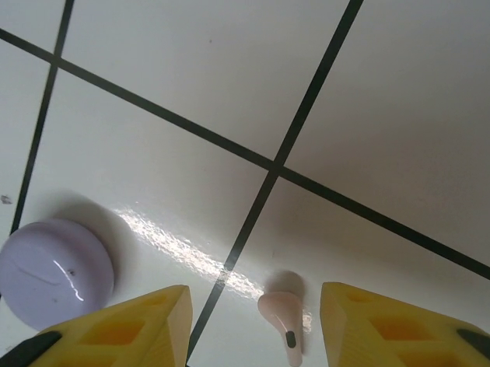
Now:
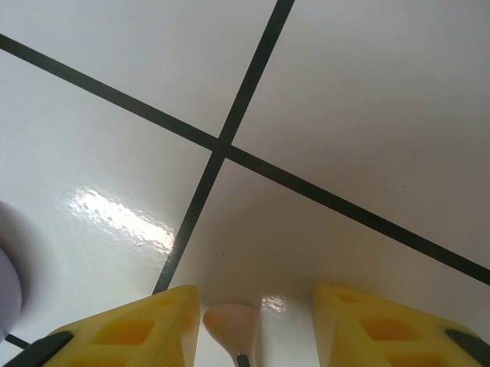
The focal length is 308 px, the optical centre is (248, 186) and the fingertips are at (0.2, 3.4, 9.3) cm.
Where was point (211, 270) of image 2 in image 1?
[265, 265]
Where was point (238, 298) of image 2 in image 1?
[285, 288]
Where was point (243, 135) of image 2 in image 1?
[294, 158]
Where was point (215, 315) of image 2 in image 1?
[267, 301]
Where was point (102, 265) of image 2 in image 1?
[176, 258]
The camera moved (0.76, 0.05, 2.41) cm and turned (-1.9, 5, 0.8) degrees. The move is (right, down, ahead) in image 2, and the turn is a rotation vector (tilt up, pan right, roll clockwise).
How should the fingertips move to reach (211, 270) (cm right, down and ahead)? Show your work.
Match in image 1: (265, 265)
Lens distortion: small
Without the rotation = (265, 265) rotated by (1.9, -5, -0.8) degrees = (239, 254)
Parallax in x = 239 − 211 = 28 px
Pixels from centre = 239 − 248 = -9 px
Depth = (focal length × move right − pixels from centre × move ahead) ÷ parallax = (308 × 0.76 − (-9) × 2.41) ÷ 28 = (234.08 − (-21.69)) ÷ 28 = 255.77 ÷ 28 = 9.1 cm
Right of the camera = (x − centre x) × depth ÷ focal length = (211 − 248) × 9.1 ÷ 308 = -1.1 cm
Down from the camera = (y − centre y) × depth ÷ focal length = (270 − 186) × 9.1 ÷ 308 = 2.5 cm
From the fingertips = (right, down, depth) − fingertips = (-1.1, 2.5, 9.1) − (0.2, 3.4, 9.3) = (-1.3, -0.9, -0.2) cm
Between the fingers? yes
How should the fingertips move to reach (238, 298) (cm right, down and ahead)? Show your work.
Match in image 1: (285, 288)
Lens distortion: small
Without the rotation = (285, 288) rotated by (1.9, -5, -0.8) degrees = (259, 276)
Parallax in y = 276 − 298 = -22 px
Pixels from centre = 276 − 186 = 90 px
Depth = (focal length × move down − pixels from centre × move ahead) ÷ parallax = (308 × 0.05 − 90 × 2.41) ÷ (-22) = (15.4 − 216.9) ÷ (-22) = -201.5 ÷ (-22) = 9.2 cm
Right of the camera = (x − centre x) × depth ÷ focal length = (238 − 248) × 9.2 ÷ 308 = -0.3 cm
Down from the camera = (y − centre y) × depth ÷ focal length = (298 − 186) × 9.2 ÷ 308 = 3.3 cm
From the fingertips = (right, down, depth) − fingertips = (-0.3, 3.3, 9.2) − (0.2, 3.4, 9.3) = (-0.5, -0.1, -0.1) cm
Between the fingers? yes
